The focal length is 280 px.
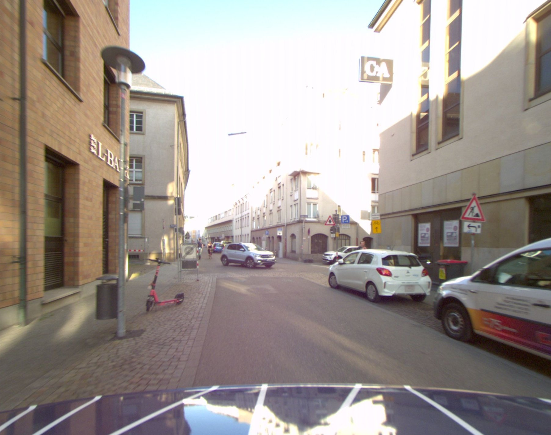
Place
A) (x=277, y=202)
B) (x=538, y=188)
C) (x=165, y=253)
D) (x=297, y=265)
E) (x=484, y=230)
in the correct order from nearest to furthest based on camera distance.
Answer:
(x=538, y=188) < (x=484, y=230) < (x=165, y=253) < (x=297, y=265) < (x=277, y=202)

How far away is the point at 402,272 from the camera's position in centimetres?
736

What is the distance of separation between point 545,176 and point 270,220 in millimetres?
29134

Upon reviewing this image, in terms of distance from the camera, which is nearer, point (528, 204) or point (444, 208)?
point (528, 204)

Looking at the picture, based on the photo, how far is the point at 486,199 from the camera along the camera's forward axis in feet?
26.7

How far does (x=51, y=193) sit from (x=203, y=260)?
18.2 metres

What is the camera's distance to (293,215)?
26648 millimetres

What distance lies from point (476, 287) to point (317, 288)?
22.1ft

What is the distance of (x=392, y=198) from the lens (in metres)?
12.6

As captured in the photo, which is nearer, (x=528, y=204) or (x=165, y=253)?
(x=528, y=204)

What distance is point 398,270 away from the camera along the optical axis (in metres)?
7.50

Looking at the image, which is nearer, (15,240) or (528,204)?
(15,240)

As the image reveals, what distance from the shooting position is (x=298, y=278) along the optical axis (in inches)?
541

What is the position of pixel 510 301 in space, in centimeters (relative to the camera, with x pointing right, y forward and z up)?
(311, 371, -113)

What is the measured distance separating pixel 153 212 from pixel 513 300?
22348 mm

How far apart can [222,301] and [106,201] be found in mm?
5739

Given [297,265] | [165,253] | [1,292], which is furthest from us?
[297,265]

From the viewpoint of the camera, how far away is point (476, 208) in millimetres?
7969

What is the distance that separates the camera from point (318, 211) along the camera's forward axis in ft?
83.3

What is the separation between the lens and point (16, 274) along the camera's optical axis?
4.54 m

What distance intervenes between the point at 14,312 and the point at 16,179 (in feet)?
7.78

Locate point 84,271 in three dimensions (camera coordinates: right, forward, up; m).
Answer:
(-5.22, 7.24, -1.49)

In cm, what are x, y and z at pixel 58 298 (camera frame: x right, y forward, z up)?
(-516, 621, -191)
